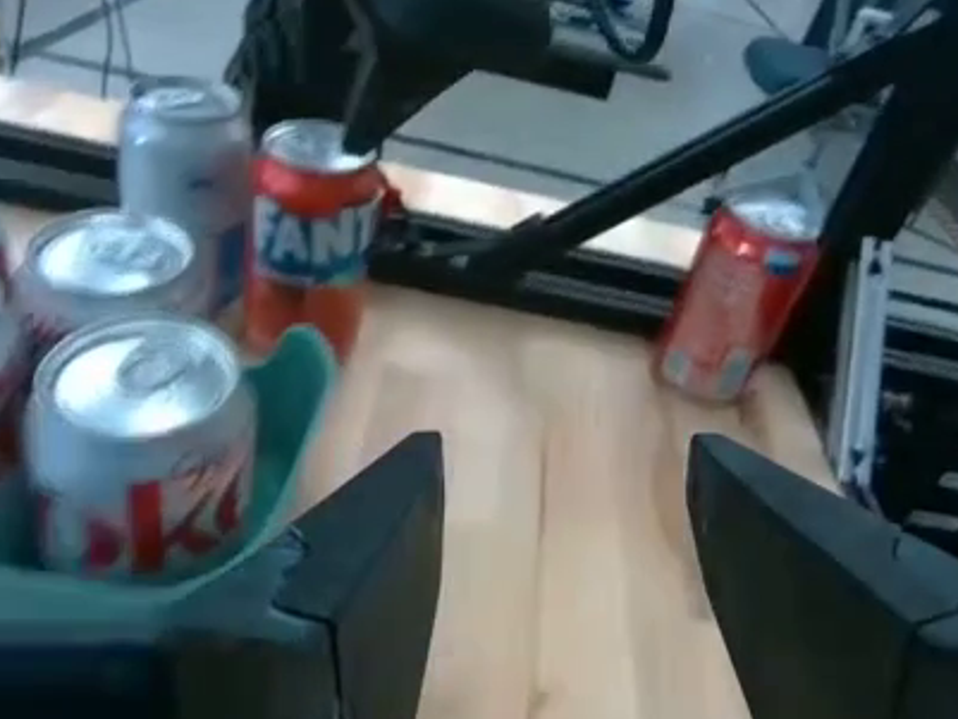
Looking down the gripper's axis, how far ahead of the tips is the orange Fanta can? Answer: Around 27.2 cm.
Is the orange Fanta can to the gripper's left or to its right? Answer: Left.
